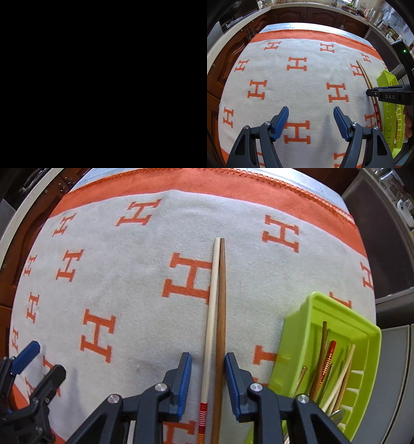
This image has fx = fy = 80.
| measured depth of the point at (x=250, y=82) | 14.6 centimeters |
| the point at (x=266, y=95) camera distance | 14.0 centimeters |
| distant one of the point at (x=355, y=129), the point at (x=249, y=41) | the point at (x=249, y=41) |
| d(the point at (x=339, y=149), the point at (x=355, y=129)) | 8.8 centimeters |
| the point at (x=275, y=95) camera distance | 14.3 centimeters |
| the point at (x=287, y=101) depth value | 14.2 centimeters |
